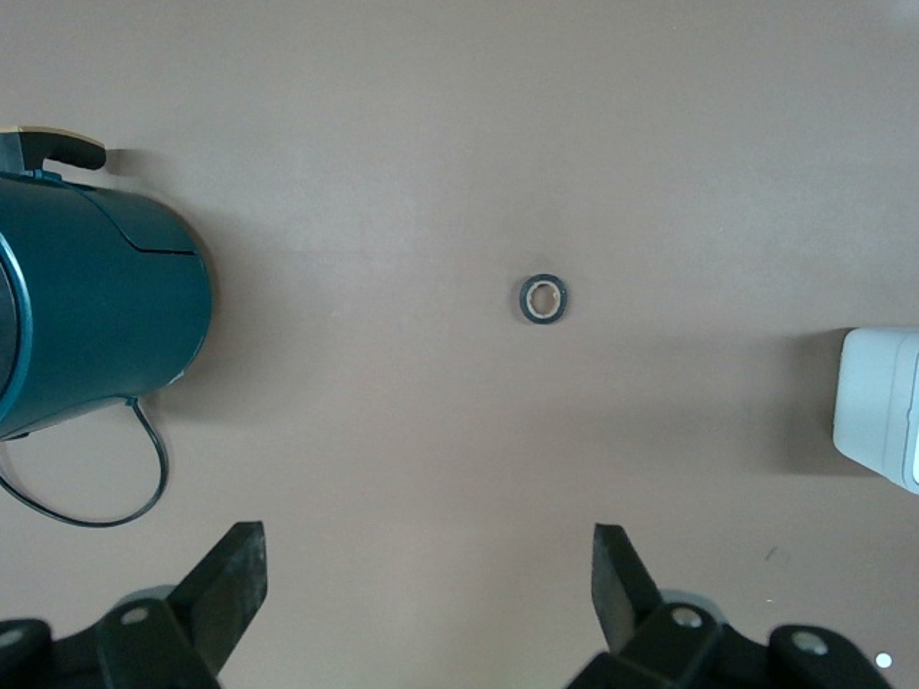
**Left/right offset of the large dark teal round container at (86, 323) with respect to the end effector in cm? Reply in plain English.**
Compared with the fingertips, the large dark teal round container at (86, 323) sits off to the side by 28.4 centimeters to the left.

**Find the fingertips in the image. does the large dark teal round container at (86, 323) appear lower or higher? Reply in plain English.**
In the image, the large dark teal round container at (86, 323) appears higher than the fingertips.

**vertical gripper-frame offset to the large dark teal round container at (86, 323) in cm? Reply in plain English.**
In gripper coordinates, the vertical delta from the gripper's pointing axis to the large dark teal round container at (86, 323) is 6.0 centimeters up.

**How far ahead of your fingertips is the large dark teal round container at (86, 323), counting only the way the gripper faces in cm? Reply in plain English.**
Only counting the approach direction, the large dark teal round container at (86, 323) is forward of the fingertip plane by 27.2 centimeters.

